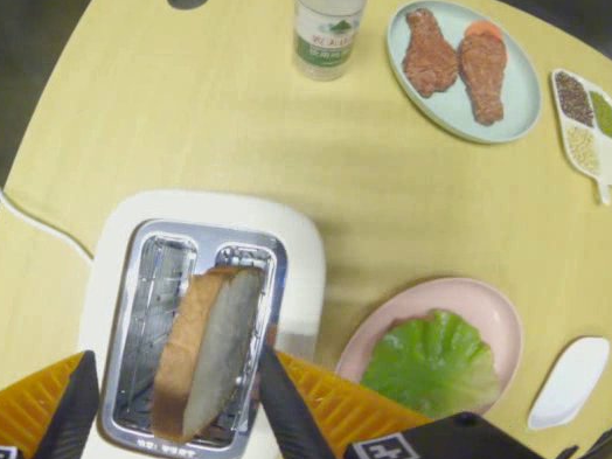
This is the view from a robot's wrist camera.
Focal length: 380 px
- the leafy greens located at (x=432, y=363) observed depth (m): 0.335
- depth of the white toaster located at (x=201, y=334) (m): 0.133
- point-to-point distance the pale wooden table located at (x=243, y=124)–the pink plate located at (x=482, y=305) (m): 0.320
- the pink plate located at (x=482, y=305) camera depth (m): 0.348
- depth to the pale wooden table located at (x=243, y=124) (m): 0.375
